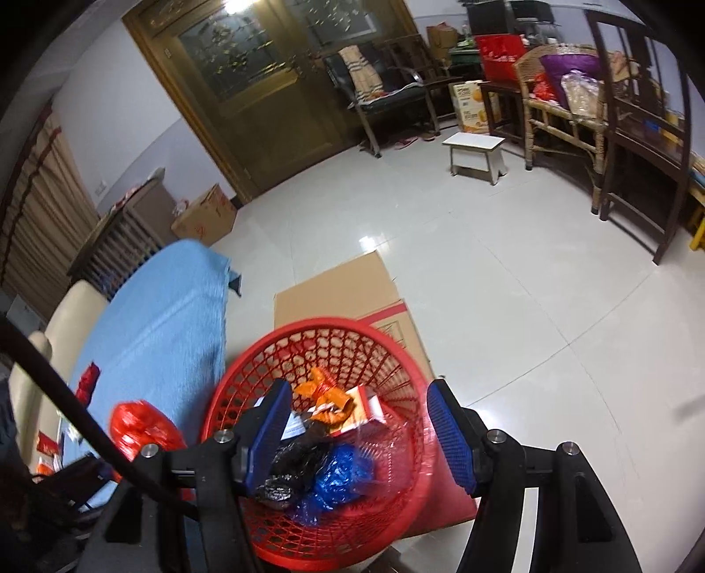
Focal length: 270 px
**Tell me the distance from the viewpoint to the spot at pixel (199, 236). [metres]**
Depth: 1.987 metres.

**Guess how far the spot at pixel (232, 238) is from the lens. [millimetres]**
1999 millimetres.

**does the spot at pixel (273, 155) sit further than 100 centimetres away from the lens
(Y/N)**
Y.

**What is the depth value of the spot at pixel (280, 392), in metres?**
I'd estimate 0.103 metres.

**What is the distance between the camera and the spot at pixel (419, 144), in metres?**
That's 1.798 metres.

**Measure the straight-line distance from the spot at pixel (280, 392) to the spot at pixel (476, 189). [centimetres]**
About 144.4 centimetres apart.

